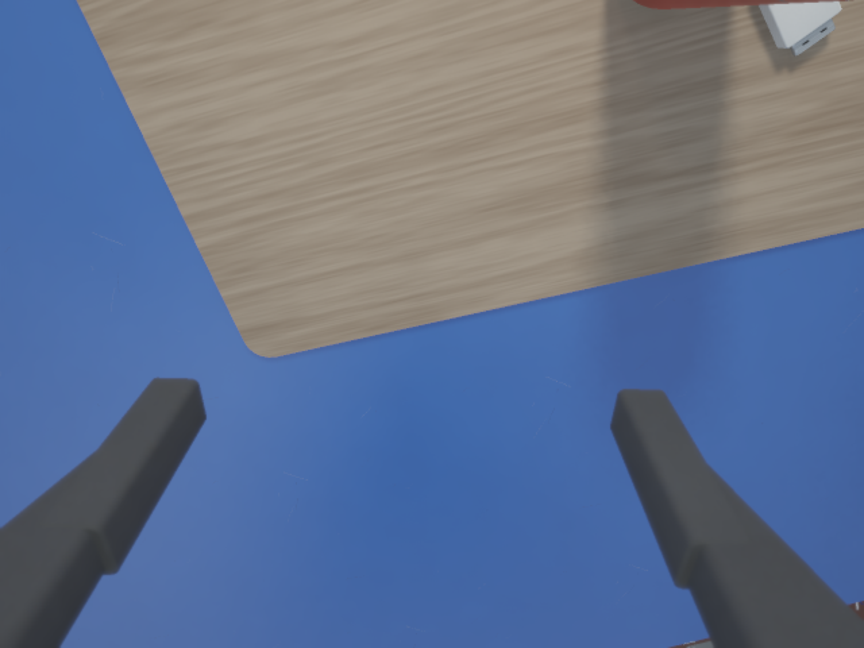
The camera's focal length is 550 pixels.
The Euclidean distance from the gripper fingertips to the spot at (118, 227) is 0.26 m.
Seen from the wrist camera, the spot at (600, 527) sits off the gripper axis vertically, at 0.26 m down.
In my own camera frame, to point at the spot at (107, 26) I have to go up.
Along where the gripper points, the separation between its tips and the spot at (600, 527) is 0.19 m.
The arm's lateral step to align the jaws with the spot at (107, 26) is 0.14 m to the left.
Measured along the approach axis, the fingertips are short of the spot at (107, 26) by 0.19 m.
